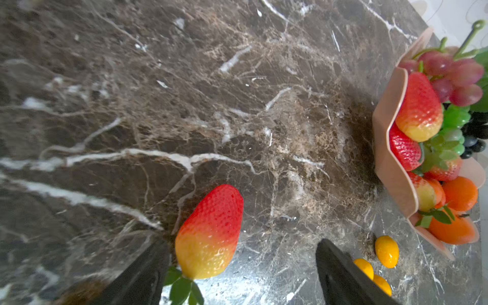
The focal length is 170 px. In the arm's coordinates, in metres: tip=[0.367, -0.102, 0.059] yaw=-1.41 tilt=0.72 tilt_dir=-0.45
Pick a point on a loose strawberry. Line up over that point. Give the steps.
Loose strawberry: at (211, 232)
Spot straight below the gripper: (226, 238)
Offset right in the image ≈ -0.010 m
Offset up in the image ≈ 0.005 m
Image right, in the arm's axes = (cos(yaw), sin(yaw)) = (cos(-1.41), sin(-1.41)) = (0.160, -0.987)
Image up, in the arm's axes = (-sin(yaw), cos(yaw)) = (0.987, 0.160)
Move = offset right × image right + offset up × image up = -0.010 × (0.160, -0.987) + 0.005 × (0.987, 0.160) = (0.003, 0.011) m
Target = tip + move = (0.367, -0.102) + (0.003, 0.011) = (0.370, -0.091) m
Distance to move = √(0.003² + 0.011²) = 0.011 m
Lined up to begin with (within 0.02 m)? 0.011 < 0.02, so yes
